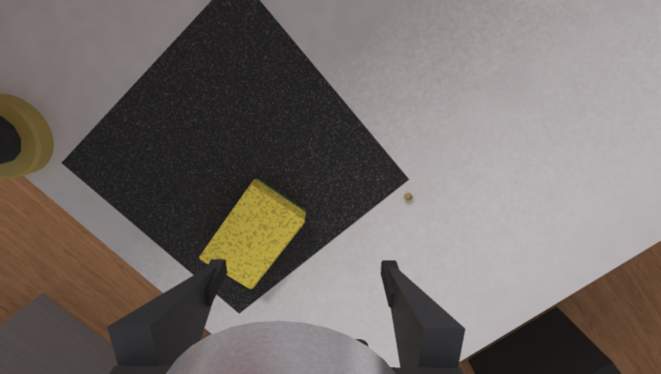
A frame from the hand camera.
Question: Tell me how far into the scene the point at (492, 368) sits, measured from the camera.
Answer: about 146.6 centimeters

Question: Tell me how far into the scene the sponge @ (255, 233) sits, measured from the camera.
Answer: about 37.4 centimeters

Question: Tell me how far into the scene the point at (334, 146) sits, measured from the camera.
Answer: about 37.8 centimeters

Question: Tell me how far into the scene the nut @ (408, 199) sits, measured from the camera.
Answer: about 39.6 centimeters

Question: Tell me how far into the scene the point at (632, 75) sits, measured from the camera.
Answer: about 35.9 centimeters

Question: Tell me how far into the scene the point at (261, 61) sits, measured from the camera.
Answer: about 34.8 centimeters

